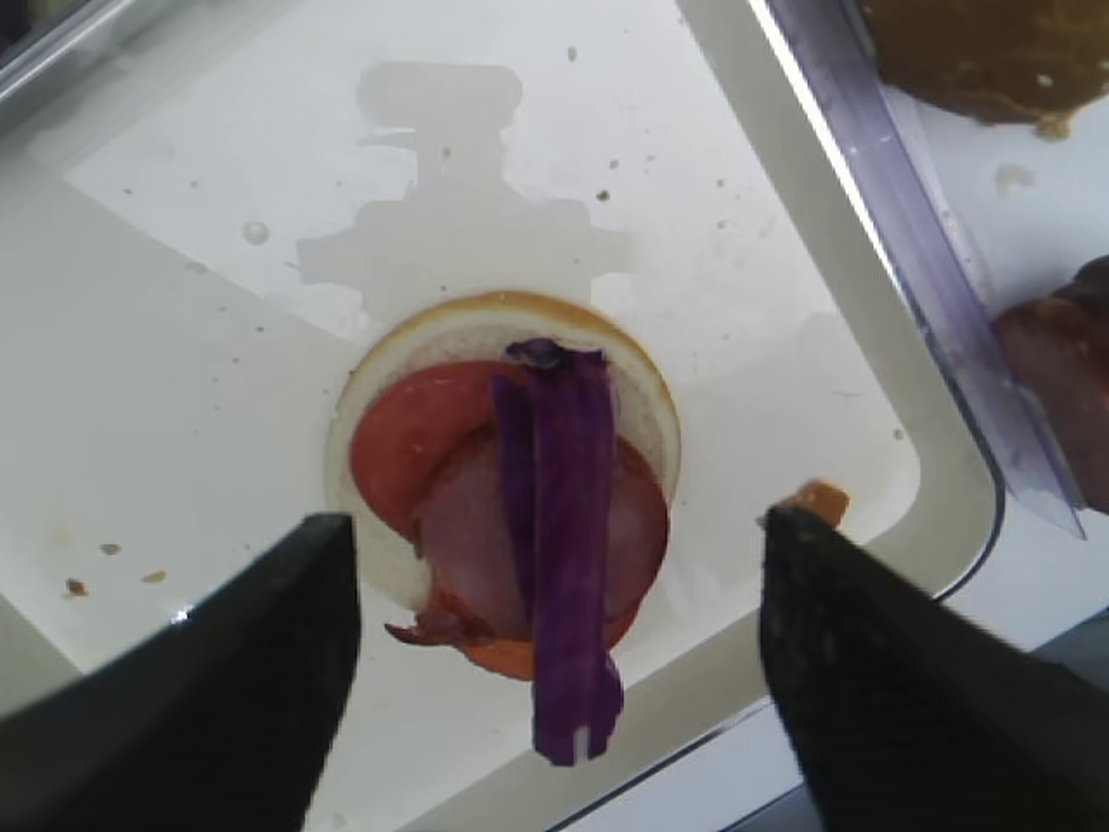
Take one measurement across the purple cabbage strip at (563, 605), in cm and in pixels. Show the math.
Actual size ~ 9.5 cm
Opposite edges: (555, 343), (569, 766)
Apparent size = sqrt((569 - 555)**2 + (766 - 343)**2) = 423 px
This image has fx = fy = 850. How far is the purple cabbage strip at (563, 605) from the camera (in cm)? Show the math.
Depth = focal length * actual size / apparent size = 850 * 9.5 / 423 = 19.1 cm
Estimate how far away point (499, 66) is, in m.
0.203
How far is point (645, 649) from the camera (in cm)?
25.9
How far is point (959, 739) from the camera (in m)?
0.067
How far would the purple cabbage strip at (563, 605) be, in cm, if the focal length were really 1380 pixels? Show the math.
Depth = focal length * actual size / apparent size = 1380 * 9.5 / 423 = 31.0 cm
